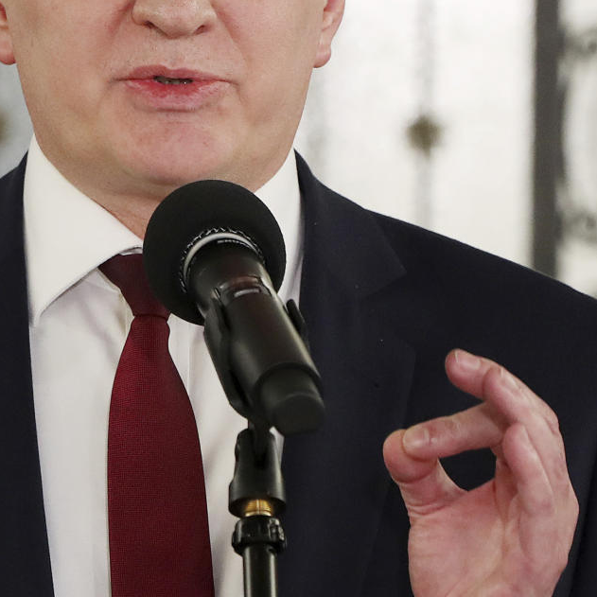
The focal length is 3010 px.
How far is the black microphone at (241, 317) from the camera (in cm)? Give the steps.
Edges: (201, 181), (266, 430)
Actual size parallel to the image plane ≈ 16.1 cm
Size in pixels = √((266 − 201)² + (430 − 181)²) = 257 px
Distance = focal length × actual size / size in pixels = 3010 × 16.1 / 257 = 188.6 cm
